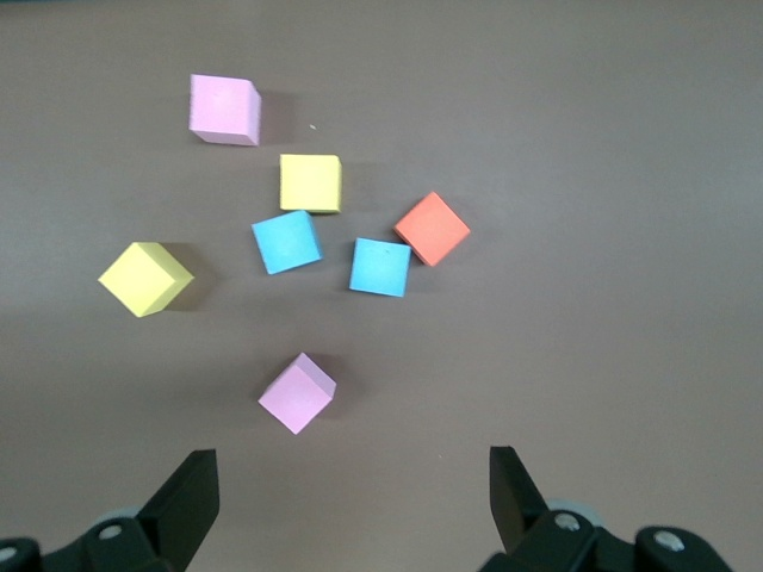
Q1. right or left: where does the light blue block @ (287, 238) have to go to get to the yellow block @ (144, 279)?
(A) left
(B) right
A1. (A)

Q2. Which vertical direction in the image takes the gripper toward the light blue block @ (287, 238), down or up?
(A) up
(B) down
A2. (A)

